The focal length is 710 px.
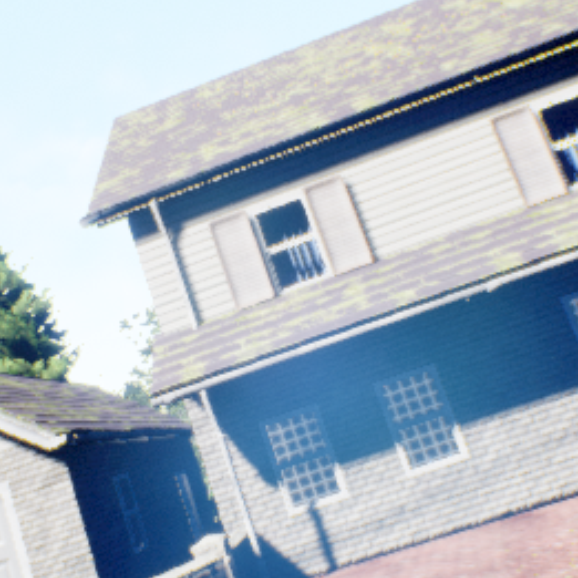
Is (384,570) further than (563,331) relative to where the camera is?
No

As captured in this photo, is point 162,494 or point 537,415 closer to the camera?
point 537,415

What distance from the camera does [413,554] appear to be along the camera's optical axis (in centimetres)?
1044

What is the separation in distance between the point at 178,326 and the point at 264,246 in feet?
6.66

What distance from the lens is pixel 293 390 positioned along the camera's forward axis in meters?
11.8

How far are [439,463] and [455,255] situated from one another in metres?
3.31

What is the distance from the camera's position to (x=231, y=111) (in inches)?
598

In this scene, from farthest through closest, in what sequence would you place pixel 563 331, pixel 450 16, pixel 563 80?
pixel 450 16, pixel 563 80, pixel 563 331

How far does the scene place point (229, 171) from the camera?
12195mm

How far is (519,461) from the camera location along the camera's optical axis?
11.3 metres

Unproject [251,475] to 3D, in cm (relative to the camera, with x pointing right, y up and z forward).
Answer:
(-65, -310, 1159)

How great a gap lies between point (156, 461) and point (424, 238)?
9.16m

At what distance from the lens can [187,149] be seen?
13.8m

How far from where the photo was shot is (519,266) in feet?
34.9

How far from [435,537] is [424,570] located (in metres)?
2.57

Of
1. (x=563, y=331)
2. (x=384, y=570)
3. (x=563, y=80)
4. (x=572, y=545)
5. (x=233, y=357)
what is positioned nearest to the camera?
(x=572, y=545)

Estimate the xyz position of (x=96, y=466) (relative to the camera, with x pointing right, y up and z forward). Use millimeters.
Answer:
(-3720, -3403, 13188)

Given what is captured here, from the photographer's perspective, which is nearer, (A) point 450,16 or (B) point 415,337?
(B) point 415,337

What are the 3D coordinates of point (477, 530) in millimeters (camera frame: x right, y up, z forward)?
(2848, -3712, 10897)

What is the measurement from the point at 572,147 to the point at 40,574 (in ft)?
38.1

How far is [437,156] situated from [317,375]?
13.9ft

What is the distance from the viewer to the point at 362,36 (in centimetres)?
1718

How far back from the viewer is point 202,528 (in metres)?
19.4
